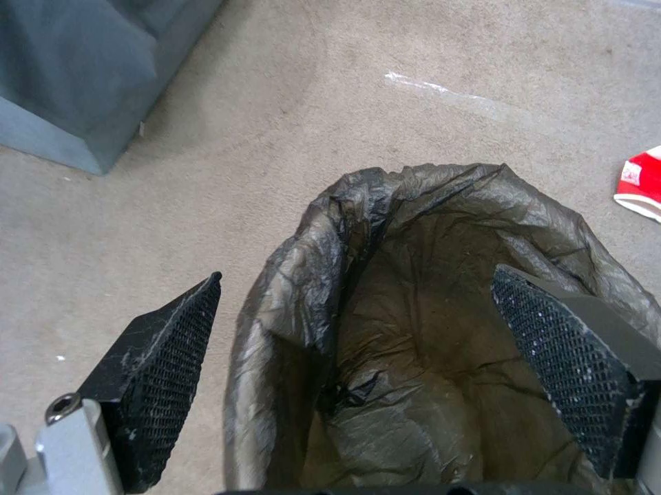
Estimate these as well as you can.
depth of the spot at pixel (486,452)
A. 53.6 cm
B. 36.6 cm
B
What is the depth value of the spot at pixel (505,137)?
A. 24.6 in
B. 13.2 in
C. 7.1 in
A
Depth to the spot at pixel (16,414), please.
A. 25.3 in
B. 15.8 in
B
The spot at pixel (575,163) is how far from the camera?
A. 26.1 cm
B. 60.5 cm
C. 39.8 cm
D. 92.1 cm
B
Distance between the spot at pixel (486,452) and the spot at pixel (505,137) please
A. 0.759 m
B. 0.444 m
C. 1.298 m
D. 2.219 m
B
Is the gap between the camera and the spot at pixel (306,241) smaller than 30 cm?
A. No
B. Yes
B
